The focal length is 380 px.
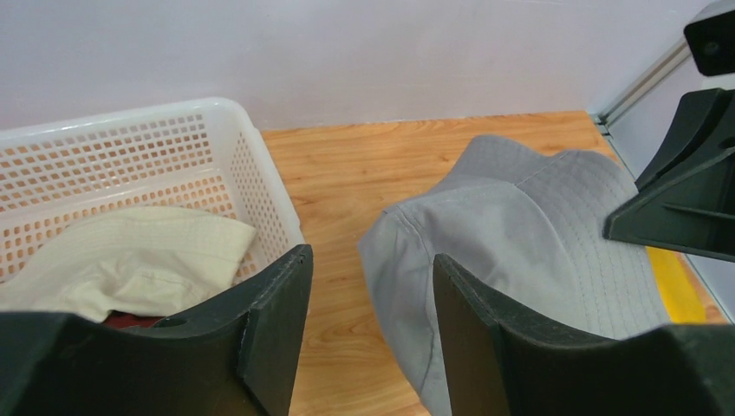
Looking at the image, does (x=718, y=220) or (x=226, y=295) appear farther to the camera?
(x=718, y=220)

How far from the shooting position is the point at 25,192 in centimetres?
42.2

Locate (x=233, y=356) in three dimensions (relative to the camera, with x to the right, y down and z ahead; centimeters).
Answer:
(-2.6, 2.6, 6.8)

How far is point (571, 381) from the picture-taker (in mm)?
50

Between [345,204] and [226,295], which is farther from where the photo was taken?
[345,204]

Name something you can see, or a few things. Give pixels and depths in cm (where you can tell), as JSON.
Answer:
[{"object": "beige hat", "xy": [131, 261], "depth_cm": 37.1}, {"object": "dark red hat", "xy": [131, 321]}]

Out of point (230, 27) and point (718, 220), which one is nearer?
point (718, 220)

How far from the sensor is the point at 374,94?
588 millimetres

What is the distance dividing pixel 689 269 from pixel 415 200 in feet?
2.282

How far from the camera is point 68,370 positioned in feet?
0.117

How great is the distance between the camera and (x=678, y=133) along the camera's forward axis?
0.730 ft

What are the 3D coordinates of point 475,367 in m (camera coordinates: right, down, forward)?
(0.023, 0.035, 0.084)

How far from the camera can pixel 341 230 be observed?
1.762ft

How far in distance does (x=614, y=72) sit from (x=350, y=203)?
591 millimetres

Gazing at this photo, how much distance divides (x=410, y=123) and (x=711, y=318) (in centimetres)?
60.6

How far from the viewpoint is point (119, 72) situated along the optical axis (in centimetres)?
42.8

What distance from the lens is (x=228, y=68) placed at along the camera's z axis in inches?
18.42

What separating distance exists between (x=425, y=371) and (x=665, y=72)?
83.7cm
